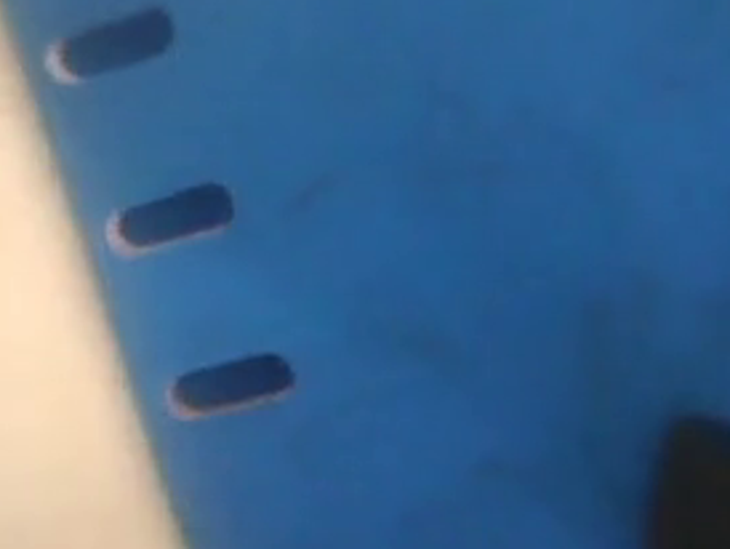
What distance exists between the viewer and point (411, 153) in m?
0.136

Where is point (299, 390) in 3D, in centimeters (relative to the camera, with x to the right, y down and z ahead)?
(-0.7, 1.3, 14.3)

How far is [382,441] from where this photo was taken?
14.1 centimetres

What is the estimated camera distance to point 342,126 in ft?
0.450

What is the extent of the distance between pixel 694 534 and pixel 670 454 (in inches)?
0.42

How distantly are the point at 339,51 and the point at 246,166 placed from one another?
0.63 inches

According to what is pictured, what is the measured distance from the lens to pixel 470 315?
137 millimetres

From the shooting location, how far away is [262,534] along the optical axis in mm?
146

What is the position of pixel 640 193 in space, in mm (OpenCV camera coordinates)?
(27, -8, 131)

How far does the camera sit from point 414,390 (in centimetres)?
14.0

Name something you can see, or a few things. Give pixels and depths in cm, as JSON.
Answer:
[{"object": "blue cover", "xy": [600, 54], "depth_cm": 13.0}]

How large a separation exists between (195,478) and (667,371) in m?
0.053

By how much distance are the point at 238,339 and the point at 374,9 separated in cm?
3.9

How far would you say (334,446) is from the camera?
143 mm

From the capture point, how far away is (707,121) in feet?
0.422
